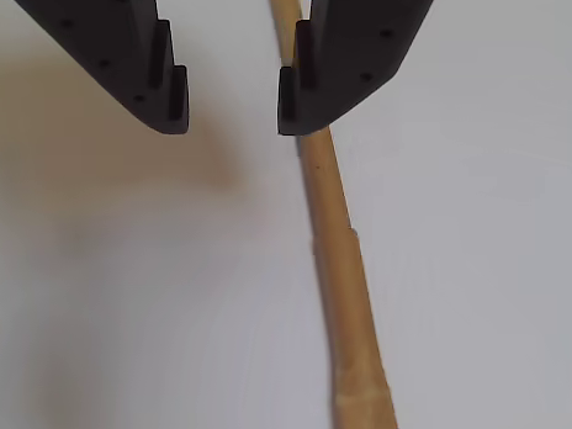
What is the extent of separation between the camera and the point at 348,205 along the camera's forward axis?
15.7cm

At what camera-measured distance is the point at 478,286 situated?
158 mm

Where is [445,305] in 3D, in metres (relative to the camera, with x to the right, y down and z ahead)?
(0.079, 0.046, 0.152)

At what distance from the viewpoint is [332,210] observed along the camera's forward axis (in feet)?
0.492

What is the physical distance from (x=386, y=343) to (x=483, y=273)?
6.5cm

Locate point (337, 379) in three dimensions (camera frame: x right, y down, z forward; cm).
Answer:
(2.3, 7.4, 13.3)

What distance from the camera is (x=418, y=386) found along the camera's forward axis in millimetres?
140

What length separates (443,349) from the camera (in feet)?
0.481

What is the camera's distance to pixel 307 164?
0.156 metres

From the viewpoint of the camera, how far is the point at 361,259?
0.149m

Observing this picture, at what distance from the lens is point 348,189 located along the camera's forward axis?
0.159 metres

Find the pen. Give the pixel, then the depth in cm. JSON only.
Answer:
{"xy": [332, 236], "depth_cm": 14.7}
